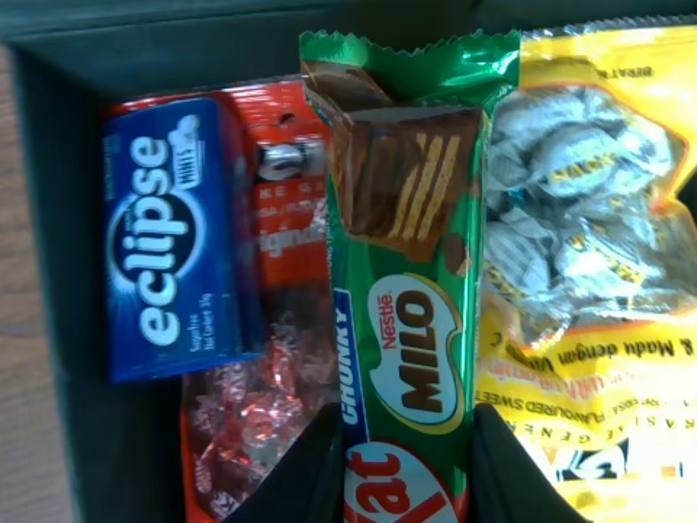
Suppose the picture is reflected across a vertical line. Would the blue packet seen at (182, 263) then sit to the right or left of the yellow packet seen at (623, 394)?
=> right
If you walked around to the far side and faced the camera, would the blue packet seen at (182, 263) be on your left or right relative to the green-and-red KitKat Milo bar seen at (401, 440)?
=> right
A sideways reach starts at the green-and-red KitKat Milo bar seen at (401, 440) and ends at the yellow packet seen at (623, 394). Which image direction is that, right or left?
=> right
If the box seen at (100, 51) were knocked straight sideways toward the farther of the photo's left and right edges, which edge would it head for, left or right?
=> right
